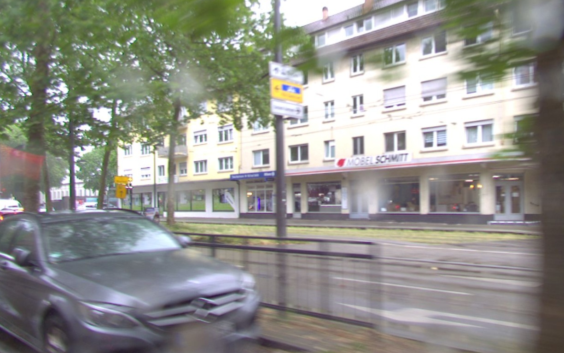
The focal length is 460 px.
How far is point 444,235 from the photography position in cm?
2055

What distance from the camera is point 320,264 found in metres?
11.6

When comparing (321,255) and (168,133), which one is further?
(168,133)

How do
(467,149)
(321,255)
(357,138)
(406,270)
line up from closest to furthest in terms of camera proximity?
(406,270)
(321,255)
(467,149)
(357,138)

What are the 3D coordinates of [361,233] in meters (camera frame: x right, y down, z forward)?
(4.18, 2.89, 23.70)

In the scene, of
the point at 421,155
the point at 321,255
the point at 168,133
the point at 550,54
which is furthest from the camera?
the point at 421,155

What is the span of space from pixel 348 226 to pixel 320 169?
539 centimetres

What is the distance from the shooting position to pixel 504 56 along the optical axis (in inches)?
96.9

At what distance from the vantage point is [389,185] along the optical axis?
3109 cm

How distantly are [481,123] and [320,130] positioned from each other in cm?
1214

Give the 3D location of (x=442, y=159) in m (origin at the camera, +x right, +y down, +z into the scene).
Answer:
(9.05, -0.97, 25.11)

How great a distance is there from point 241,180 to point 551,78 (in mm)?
35789

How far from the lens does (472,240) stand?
681 inches

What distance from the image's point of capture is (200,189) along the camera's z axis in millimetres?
44900

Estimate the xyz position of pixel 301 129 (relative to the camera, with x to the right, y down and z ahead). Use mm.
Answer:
(1558, -3444, 34929)

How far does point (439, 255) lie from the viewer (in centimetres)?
1228

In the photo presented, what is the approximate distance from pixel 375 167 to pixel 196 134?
73.5 feet

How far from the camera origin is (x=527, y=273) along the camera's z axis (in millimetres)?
8946

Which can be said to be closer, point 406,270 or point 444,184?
point 406,270

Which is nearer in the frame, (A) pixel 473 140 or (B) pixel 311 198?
(A) pixel 473 140

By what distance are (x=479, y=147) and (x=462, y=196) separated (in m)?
6.24

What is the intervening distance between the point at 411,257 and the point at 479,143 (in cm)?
1527

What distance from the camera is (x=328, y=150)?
33.2 meters
